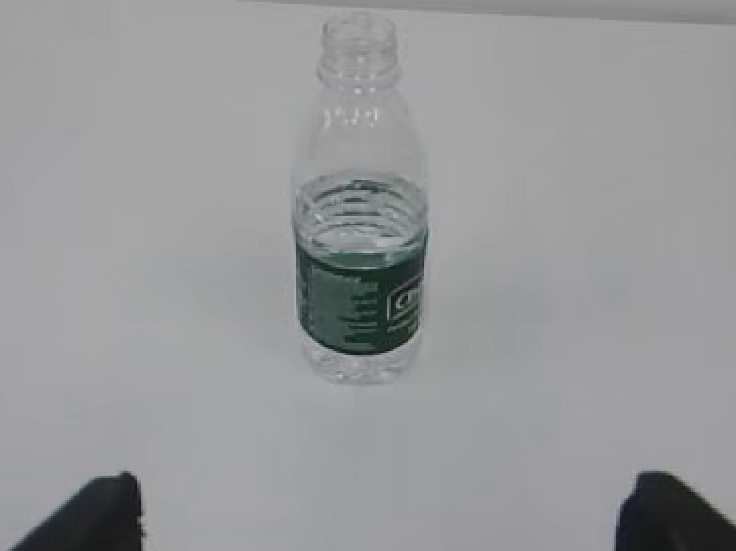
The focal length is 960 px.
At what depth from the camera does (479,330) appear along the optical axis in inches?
20.23

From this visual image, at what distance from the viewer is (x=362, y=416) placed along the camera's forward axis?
1.540 feet

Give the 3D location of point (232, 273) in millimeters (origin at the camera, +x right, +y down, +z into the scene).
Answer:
(-76, -1, 542)

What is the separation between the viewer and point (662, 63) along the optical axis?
0.710 metres

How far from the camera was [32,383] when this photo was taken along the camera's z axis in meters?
0.479

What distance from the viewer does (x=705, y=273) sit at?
21.50 inches

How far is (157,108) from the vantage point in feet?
2.154

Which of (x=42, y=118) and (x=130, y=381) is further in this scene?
(x=42, y=118)

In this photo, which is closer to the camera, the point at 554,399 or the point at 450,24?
the point at 554,399

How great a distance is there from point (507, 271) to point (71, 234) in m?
0.252

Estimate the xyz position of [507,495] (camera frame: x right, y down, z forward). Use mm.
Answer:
(63, 100, 434)

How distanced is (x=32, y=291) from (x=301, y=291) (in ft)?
0.538

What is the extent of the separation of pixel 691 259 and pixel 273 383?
25.3 cm

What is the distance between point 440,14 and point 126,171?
293 mm

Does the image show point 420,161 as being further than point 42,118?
No

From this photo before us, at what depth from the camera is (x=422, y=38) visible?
0.732 meters

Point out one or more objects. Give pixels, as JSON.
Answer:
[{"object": "Nongfu Spring water bottle", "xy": [362, 210]}]

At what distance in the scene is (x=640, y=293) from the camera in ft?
1.751
